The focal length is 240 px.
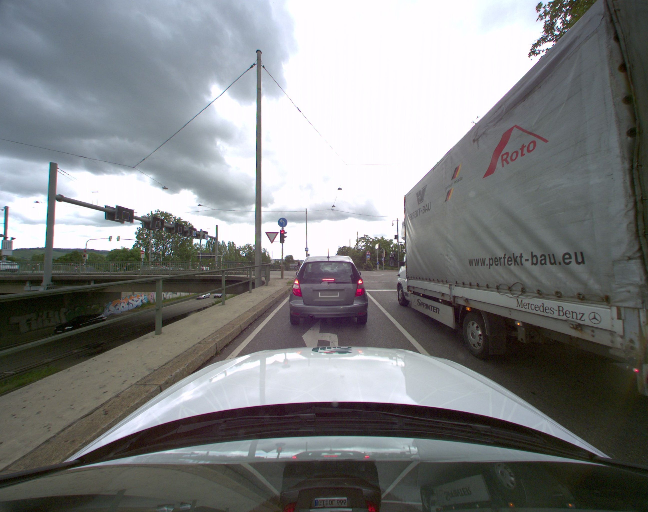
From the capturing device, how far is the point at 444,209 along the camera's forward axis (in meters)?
4.14

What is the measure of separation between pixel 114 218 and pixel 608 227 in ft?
97.5

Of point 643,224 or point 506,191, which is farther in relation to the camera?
point 506,191

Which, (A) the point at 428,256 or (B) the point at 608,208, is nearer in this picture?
(B) the point at 608,208

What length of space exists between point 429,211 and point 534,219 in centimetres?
243

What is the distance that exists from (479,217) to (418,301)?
304 centimetres

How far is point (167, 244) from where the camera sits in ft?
245

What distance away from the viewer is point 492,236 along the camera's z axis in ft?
9.68

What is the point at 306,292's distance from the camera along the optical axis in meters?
5.19

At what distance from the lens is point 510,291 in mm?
2646

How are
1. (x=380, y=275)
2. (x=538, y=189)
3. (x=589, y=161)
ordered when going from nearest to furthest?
(x=589, y=161), (x=538, y=189), (x=380, y=275)

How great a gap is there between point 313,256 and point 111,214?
2482 cm

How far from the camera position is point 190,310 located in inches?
1628

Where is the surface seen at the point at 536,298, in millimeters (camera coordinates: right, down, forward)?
(1994, 419, 2326)

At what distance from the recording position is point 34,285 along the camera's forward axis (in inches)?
683

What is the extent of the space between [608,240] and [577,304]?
0.53 meters

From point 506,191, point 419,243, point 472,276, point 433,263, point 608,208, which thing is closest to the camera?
point 608,208

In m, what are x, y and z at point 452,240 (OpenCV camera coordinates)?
(1.98, -0.22, 3.88)

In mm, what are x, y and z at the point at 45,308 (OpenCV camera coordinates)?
(-33659, 6361, 28827)

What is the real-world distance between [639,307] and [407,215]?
4747mm

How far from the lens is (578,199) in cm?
190

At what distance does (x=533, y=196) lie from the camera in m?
2.34

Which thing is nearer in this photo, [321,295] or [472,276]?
[472,276]
